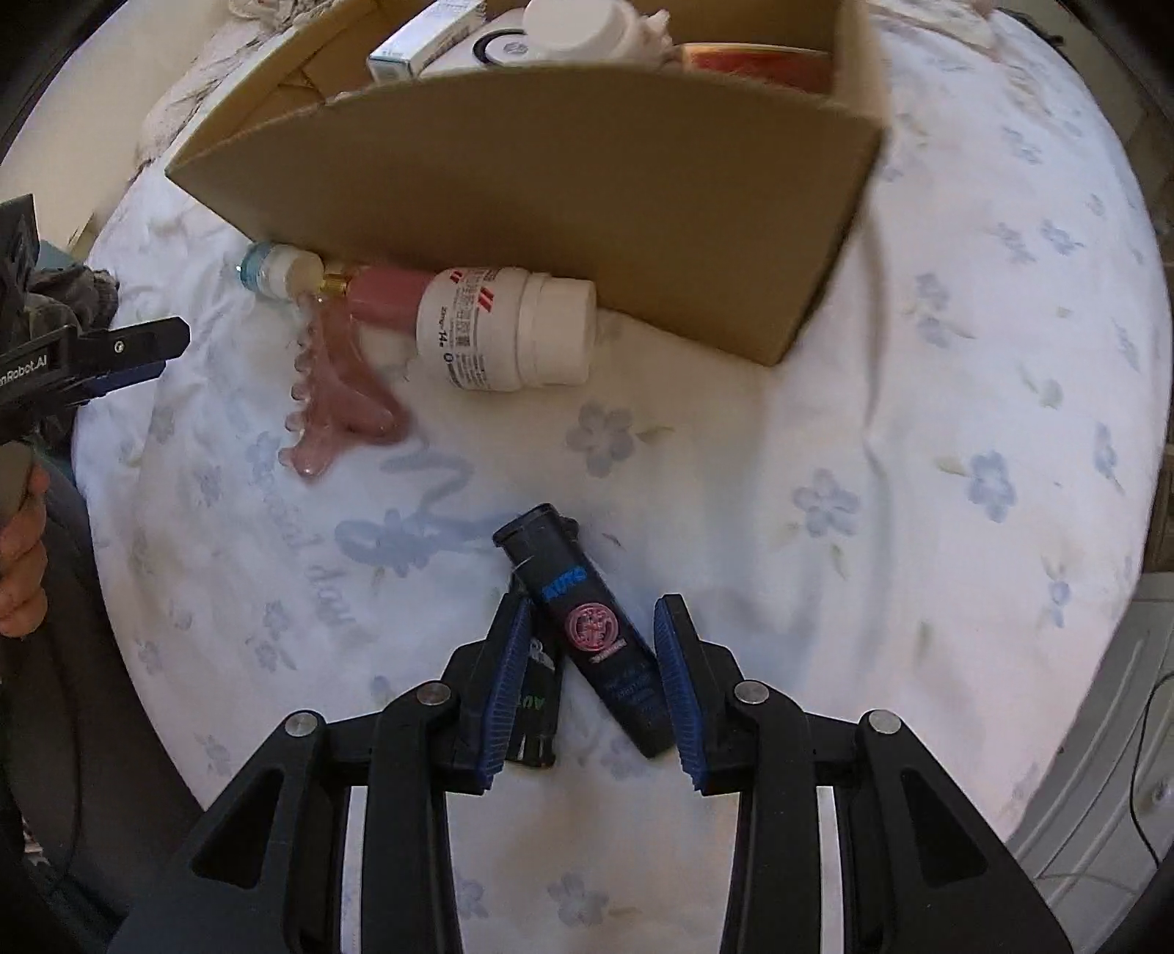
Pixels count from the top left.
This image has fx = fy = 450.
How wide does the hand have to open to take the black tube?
1.8 cm.
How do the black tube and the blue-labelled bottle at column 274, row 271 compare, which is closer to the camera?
The black tube.
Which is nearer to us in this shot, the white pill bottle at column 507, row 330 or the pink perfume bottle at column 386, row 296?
The white pill bottle.
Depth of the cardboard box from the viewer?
8.5 cm.
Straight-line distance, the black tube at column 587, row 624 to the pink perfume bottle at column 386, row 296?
13.5 cm.
